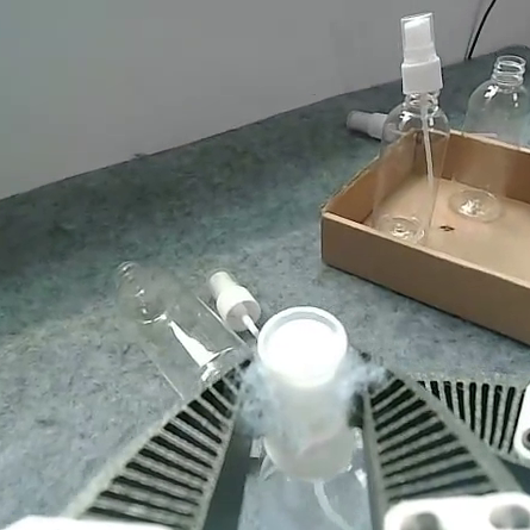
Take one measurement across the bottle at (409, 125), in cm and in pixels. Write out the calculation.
True size ≈ 4.1 cm
Edge pixels: (385, 121), (449, 132)
Apparent size = sqrt((449 - 385)^2 + (132 - 121)^2) = 65 px
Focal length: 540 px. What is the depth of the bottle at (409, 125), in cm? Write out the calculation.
Distance = focal length * true size / apparent size = 540 * 4.1 / 65 = 34.1 cm
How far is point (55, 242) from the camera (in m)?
0.38
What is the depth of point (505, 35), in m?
0.67
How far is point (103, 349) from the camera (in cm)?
30.9
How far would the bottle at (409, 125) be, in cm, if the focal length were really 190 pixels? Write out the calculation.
Distance = focal length * true size / apparent size = 190 * 4.1 / 65 = 12.0 cm
